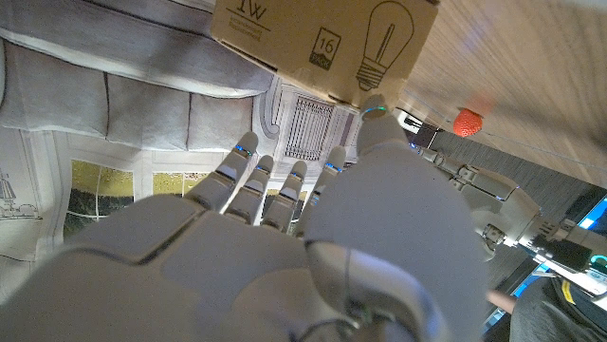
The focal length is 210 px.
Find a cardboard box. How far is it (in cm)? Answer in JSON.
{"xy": [340, 46], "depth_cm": 15.2}
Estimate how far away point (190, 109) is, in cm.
53.9
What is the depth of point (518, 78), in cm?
19.6
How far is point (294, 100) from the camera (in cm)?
66.8
